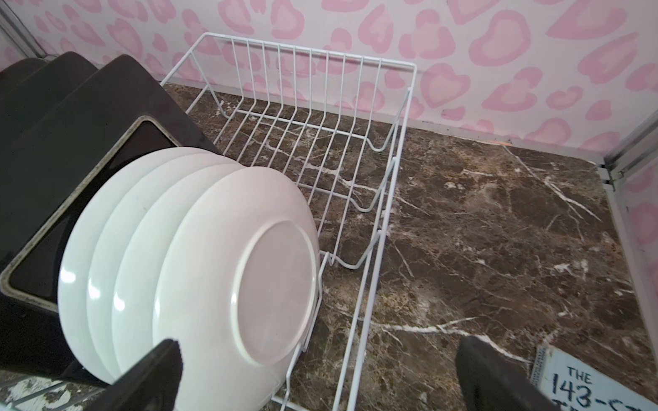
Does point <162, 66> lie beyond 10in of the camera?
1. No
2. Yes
2
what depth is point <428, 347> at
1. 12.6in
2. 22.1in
1
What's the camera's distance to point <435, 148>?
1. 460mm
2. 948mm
1
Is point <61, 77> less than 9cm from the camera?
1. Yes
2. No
2
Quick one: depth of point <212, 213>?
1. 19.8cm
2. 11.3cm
1
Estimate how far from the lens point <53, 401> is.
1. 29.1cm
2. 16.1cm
1
